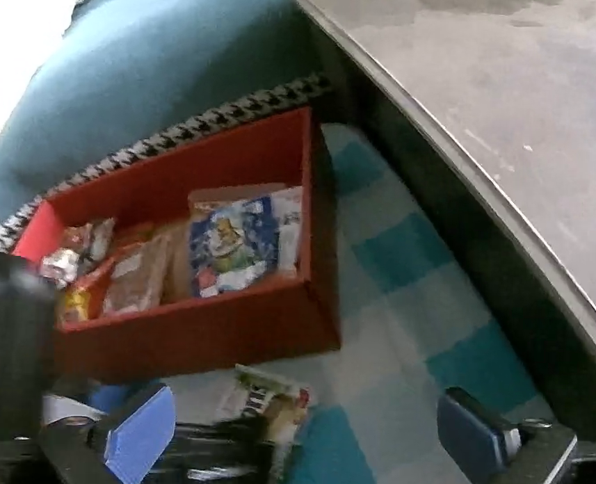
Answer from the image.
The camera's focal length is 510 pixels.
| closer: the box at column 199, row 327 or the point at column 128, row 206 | the box at column 199, row 327 |
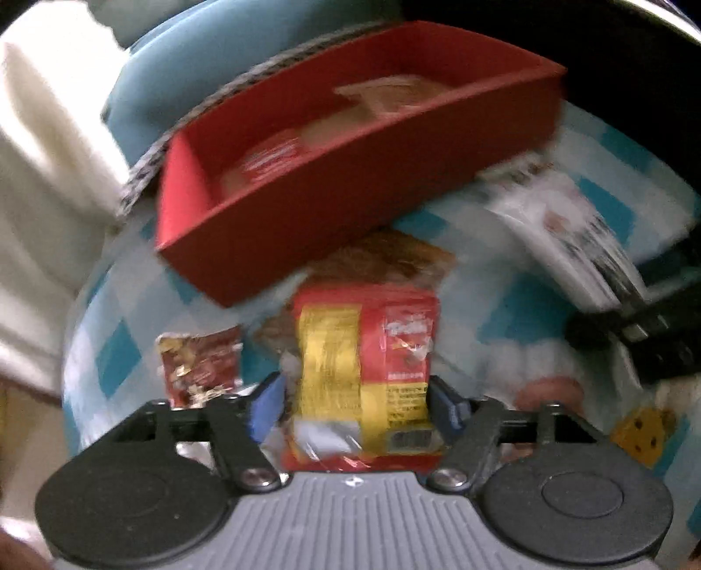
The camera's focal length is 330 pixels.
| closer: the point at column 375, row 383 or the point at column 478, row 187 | the point at column 375, row 383 |
